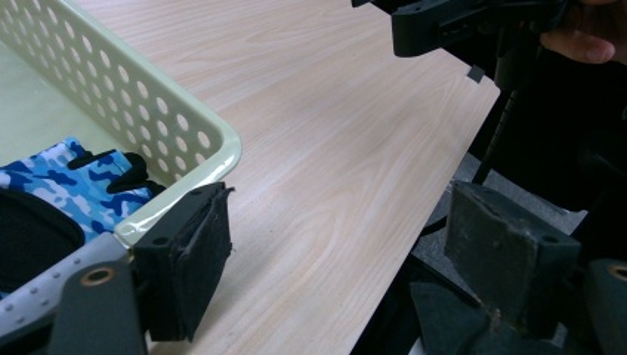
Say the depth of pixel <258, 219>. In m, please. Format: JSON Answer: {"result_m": 0.219}
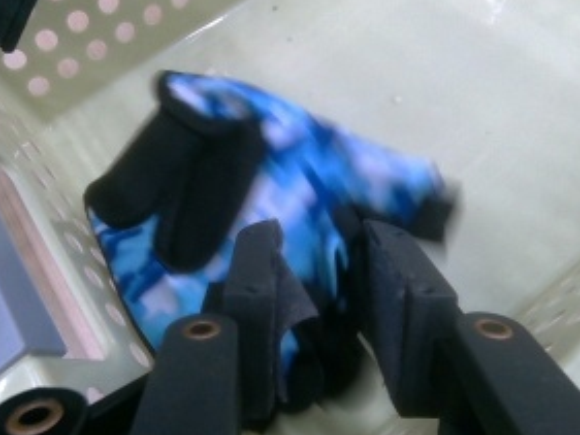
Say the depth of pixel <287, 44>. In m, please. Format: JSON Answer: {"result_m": 0.218}
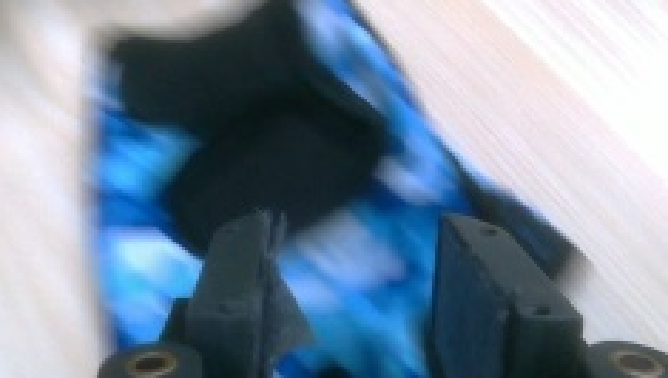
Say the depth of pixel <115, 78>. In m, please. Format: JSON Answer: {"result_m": 0.169}
